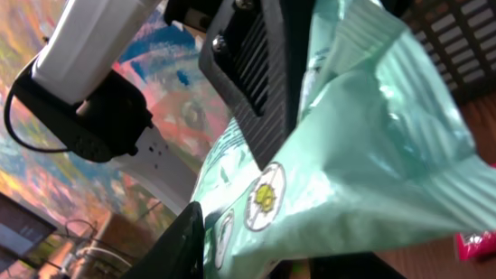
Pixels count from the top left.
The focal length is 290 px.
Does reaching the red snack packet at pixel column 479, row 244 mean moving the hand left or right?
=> Right
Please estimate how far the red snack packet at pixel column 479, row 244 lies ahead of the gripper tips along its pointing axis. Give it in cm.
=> 16.1 centimeters
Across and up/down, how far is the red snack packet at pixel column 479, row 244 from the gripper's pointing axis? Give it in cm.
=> Right by 25.4 centimeters, then down by 19.0 centimeters
